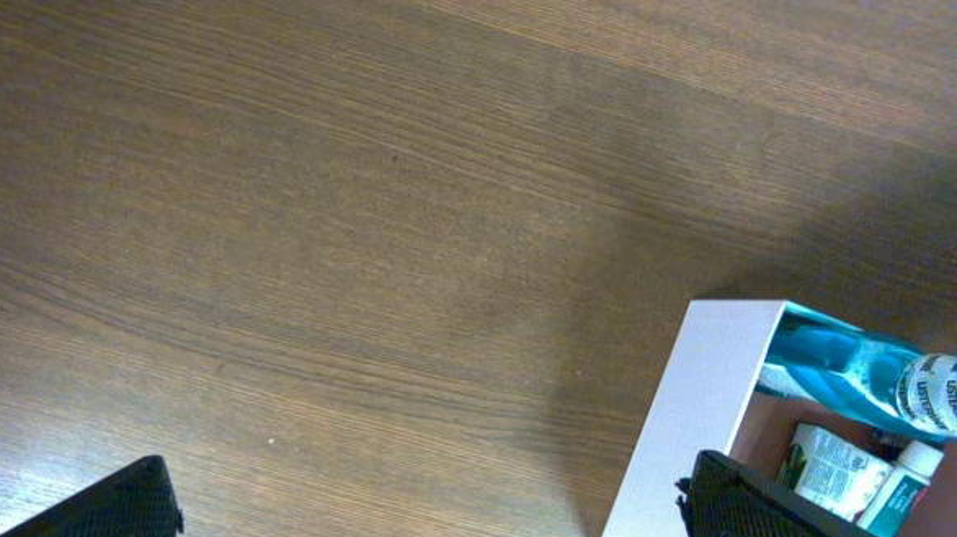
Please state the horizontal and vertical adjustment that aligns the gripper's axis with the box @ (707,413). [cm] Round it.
right by 15 centimeters, down by 12 centimeters
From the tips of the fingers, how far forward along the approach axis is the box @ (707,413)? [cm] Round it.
17 centimeters
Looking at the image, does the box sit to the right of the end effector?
yep
